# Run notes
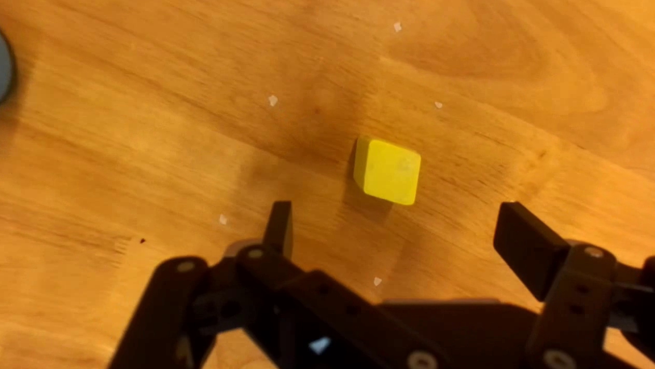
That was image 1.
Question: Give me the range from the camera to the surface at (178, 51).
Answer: 21.7 centimeters

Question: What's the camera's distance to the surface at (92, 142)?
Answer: 22.1 centimeters

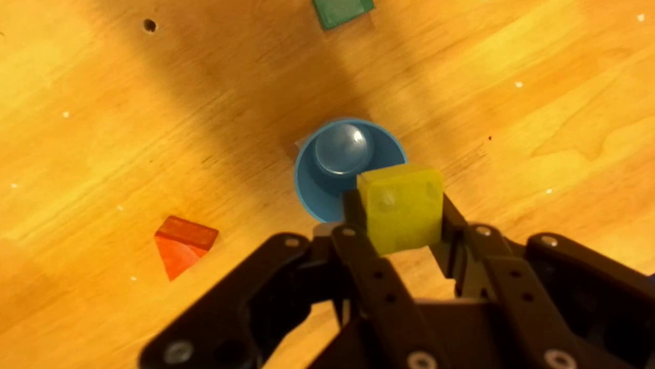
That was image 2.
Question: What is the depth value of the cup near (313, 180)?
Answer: 33.2 centimeters

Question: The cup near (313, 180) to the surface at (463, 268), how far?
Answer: 21.6 centimeters

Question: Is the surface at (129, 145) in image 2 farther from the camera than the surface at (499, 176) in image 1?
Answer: Yes

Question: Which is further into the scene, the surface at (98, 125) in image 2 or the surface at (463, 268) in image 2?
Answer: The surface at (98, 125) in image 2

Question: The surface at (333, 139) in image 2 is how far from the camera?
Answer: 33.5 centimeters

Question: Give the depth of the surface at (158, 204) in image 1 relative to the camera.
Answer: 22.8 centimeters

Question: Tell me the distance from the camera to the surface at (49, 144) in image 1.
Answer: 21.9 centimeters

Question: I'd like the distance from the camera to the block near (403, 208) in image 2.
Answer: 14.3 centimeters

